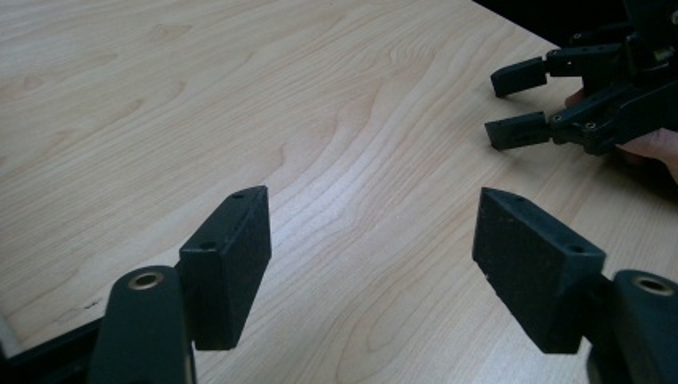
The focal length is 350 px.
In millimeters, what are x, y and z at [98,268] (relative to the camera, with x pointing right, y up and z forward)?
(-122, -38, 175)

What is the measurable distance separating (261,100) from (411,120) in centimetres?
11.6

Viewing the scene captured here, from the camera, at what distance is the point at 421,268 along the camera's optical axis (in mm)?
200

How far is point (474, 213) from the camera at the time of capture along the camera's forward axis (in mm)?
228

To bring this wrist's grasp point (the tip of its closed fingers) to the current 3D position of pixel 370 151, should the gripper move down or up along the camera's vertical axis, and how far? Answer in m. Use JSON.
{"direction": "up", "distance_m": 0.037}

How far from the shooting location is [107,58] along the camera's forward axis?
0.865 feet

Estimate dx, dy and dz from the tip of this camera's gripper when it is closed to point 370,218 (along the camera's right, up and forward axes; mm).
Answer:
(9, -9, 101)

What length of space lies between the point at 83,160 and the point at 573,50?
13.76 inches

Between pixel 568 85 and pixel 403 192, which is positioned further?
pixel 568 85

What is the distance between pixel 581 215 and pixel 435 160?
10.8cm

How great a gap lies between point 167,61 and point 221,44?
4.8 cm

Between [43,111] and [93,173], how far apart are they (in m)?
0.07

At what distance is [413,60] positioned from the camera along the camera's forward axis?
1.052 feet

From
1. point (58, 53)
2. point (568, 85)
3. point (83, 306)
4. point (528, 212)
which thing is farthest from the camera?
point (568, 85)

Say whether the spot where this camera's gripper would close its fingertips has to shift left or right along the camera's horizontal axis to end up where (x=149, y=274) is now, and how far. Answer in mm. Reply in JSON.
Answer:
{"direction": "left", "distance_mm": 47}

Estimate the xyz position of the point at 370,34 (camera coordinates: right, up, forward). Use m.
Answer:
(0.030, 0.153, 0.335)

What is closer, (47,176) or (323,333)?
(323,333)

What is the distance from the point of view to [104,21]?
28.8 cm

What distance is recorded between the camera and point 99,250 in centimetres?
18.0

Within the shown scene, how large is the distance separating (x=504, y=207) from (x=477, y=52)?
31.2 cm

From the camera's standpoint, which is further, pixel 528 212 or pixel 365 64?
pixel 365 64

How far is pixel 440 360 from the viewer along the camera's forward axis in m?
0.17

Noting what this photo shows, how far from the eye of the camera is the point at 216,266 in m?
0.07

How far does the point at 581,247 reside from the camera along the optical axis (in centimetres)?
6.9

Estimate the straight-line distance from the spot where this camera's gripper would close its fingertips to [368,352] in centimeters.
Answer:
9.1

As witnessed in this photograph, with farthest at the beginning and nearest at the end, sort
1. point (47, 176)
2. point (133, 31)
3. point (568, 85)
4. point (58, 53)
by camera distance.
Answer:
point (568, 85) > point (133, 31) > point (58, 53) > point (47, 176)

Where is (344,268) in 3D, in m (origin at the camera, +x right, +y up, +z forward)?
(0.003, -0.042, 0.193)
